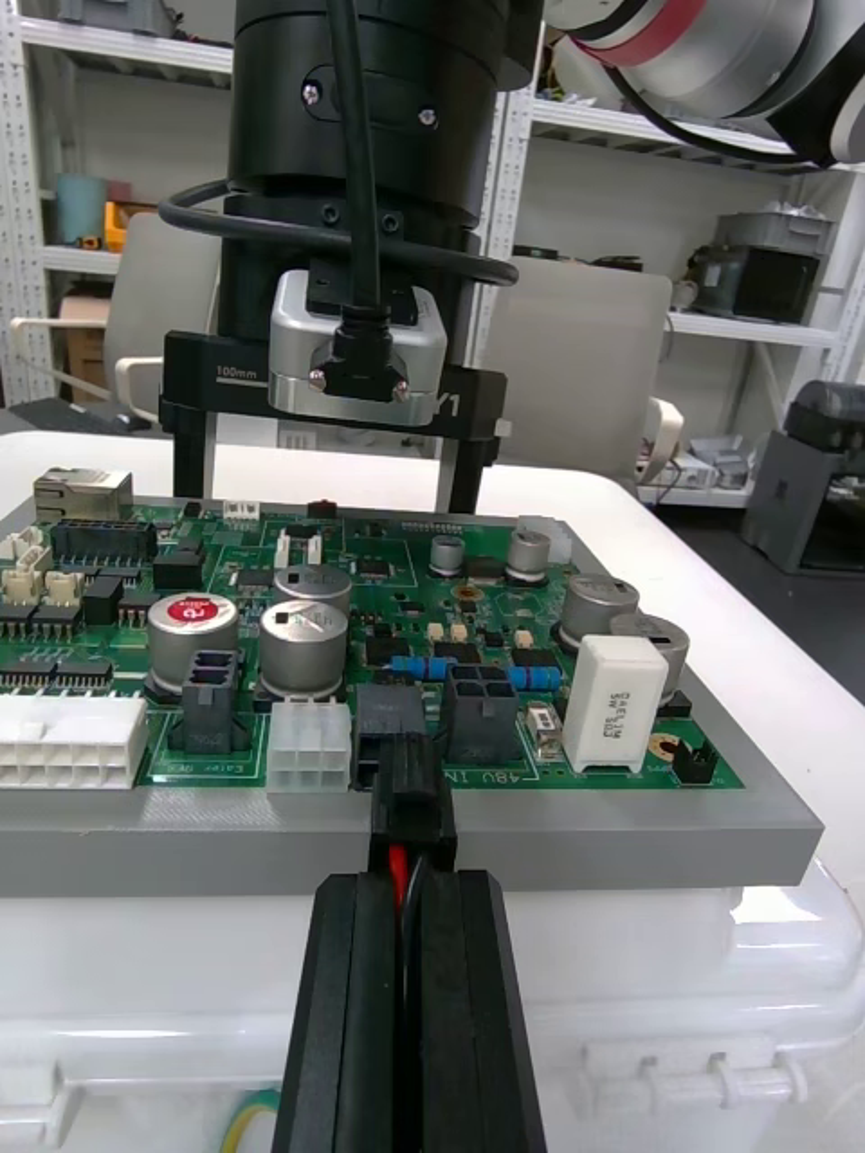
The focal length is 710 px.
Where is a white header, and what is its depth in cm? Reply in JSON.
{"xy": [305, 744], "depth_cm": 12.2}
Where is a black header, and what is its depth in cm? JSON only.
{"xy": [390, 714], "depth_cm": 13.1}
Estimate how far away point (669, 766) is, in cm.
13.7
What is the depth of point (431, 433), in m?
0.23
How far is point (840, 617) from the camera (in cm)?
234.0
